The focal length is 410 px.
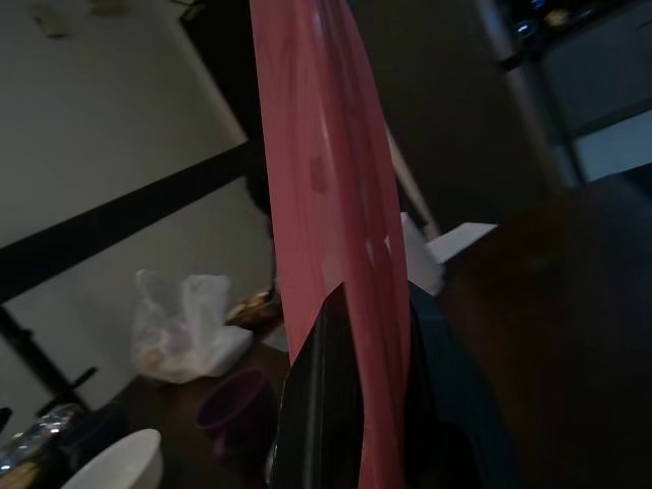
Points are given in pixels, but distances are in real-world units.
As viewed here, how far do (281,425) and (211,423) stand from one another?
19.32 inches

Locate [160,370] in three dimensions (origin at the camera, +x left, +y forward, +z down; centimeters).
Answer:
(30.3, 75.5, 24.6)

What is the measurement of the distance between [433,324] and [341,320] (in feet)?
0.054

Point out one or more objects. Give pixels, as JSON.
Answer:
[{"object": "plate", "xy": [323, 172]}]

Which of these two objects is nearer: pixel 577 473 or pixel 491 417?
pixel 491 417

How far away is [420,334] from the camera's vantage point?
73 millimetres

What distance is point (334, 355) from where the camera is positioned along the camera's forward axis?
6.8 cm

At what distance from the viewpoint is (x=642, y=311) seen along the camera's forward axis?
0.346m

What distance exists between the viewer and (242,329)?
81.6 centimetres

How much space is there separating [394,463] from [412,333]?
0.021 m

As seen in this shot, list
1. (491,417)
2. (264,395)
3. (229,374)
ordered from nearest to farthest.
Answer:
(491,417) → (264,395) → (229,374)

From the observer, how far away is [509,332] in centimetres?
41.8

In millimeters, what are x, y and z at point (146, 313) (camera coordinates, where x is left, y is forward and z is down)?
(374, 859, 161)

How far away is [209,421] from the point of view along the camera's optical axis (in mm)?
494

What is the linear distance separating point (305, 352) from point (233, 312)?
871mm

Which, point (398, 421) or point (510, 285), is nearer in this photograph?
point (398, 421)

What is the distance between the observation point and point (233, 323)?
85.9cm

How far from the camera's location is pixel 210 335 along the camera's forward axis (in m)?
0.768
